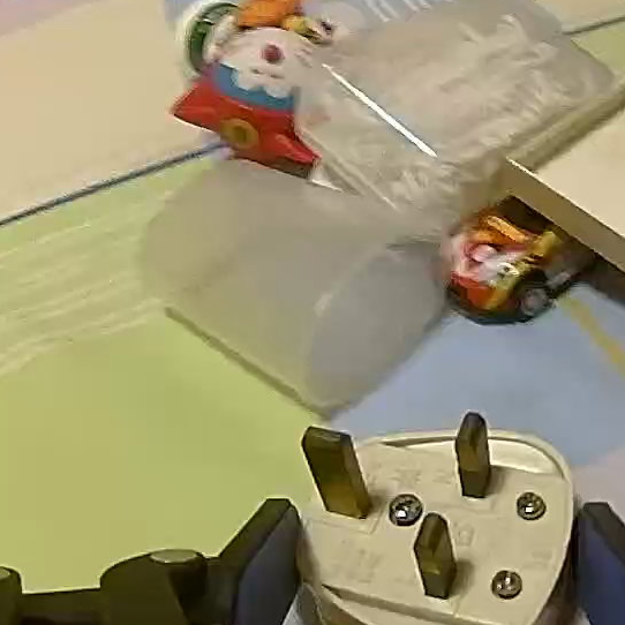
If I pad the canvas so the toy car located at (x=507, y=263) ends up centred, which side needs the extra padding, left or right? right
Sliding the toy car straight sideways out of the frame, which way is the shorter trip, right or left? right
